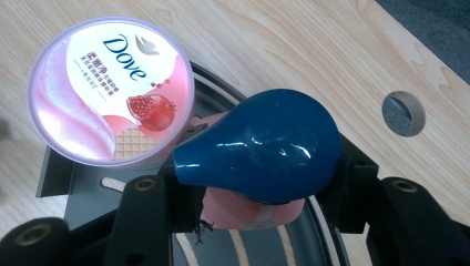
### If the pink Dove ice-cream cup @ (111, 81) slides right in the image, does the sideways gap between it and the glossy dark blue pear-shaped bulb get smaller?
yes

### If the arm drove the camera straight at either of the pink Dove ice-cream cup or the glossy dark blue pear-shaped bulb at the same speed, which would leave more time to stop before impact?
the pink Dove ice-cream cup

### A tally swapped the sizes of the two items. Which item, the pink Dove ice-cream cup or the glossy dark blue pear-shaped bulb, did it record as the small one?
the pink Dove ice-cream cup

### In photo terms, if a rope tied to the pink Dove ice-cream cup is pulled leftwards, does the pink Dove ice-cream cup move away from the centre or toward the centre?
away from the centre

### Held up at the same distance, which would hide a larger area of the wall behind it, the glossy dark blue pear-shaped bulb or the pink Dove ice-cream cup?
the pink Dove ice-cream cup

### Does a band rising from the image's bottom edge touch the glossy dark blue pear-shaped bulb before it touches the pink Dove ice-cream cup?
yes

